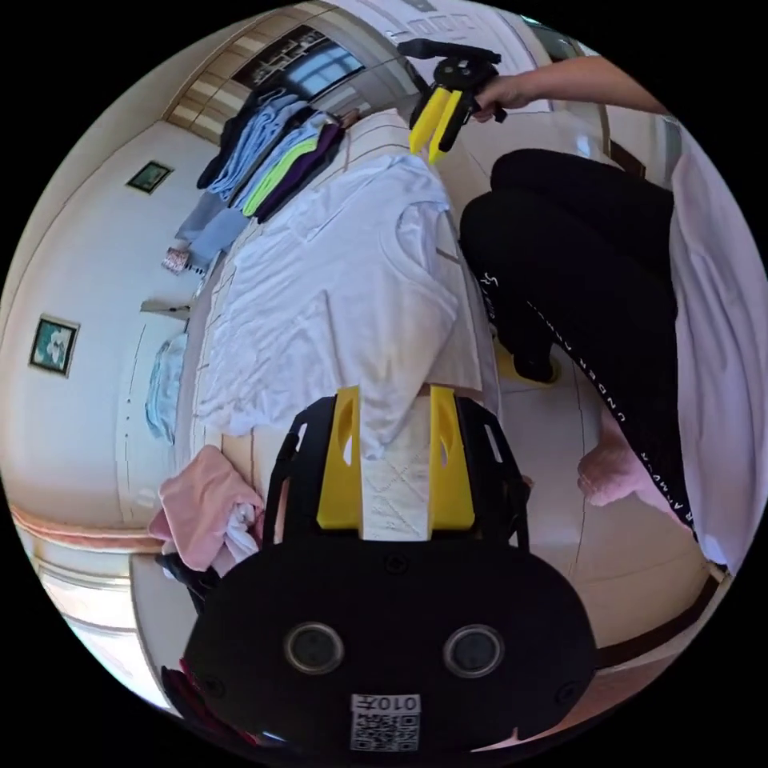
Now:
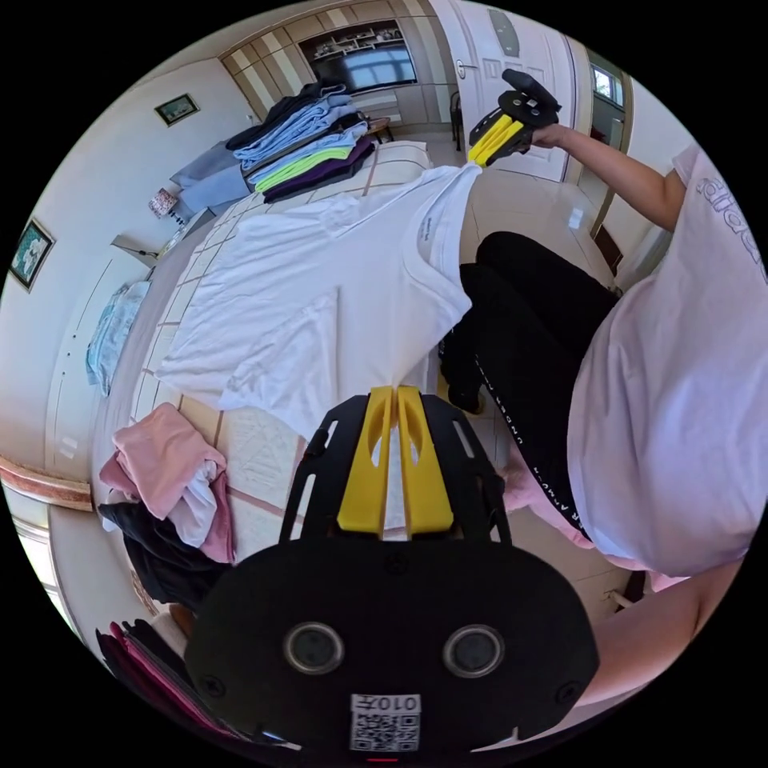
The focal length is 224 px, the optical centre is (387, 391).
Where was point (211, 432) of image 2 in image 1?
[248, 470]
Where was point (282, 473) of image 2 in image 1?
hidden
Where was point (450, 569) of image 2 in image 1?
on the gripper
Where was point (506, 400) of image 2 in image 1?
[591, 361]
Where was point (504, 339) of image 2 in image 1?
[566, 273]
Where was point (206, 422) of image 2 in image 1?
[243, 460]
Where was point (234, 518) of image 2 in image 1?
hidden
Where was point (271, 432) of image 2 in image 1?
hidden
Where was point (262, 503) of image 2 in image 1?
hidden
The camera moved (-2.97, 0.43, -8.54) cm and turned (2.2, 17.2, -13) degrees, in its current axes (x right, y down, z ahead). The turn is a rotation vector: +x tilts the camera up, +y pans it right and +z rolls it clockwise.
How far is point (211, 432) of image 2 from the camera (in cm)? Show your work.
Same point in image 1: (248, 470)
Lens distortion: too large to triangulate
Depth by eye ≈ 30.0 cm
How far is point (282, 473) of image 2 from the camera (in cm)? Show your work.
Same point in image 1: hidden, so can't triangulate
Depth by eye ≈ 24.9 cm
